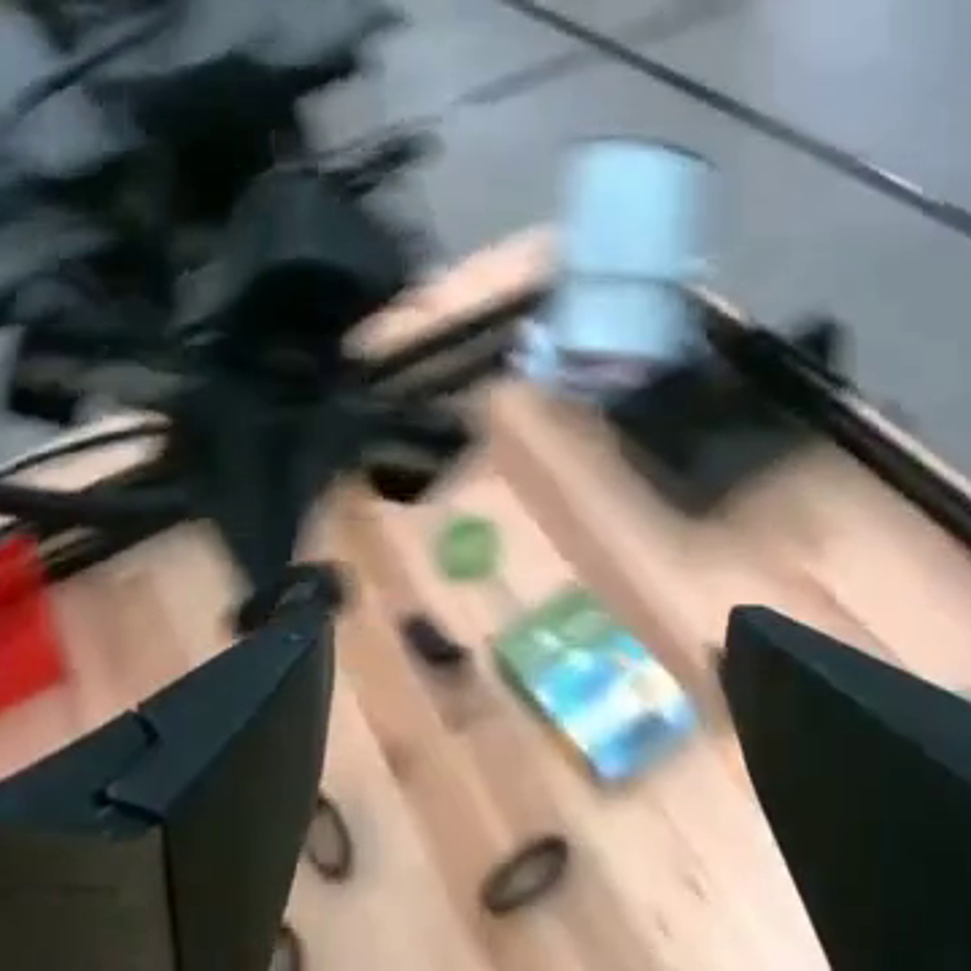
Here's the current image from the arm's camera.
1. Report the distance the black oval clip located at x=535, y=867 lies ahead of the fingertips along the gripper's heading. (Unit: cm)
29.0 cm more.
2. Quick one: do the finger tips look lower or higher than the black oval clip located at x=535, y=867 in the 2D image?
The finger tips are higher in the 2D image.
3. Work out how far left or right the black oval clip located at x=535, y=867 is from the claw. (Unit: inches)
For the black oval clip located at x=535, y=867: 1.5 in right.
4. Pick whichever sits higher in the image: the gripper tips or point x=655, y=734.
The gripper tips are higher in the image.
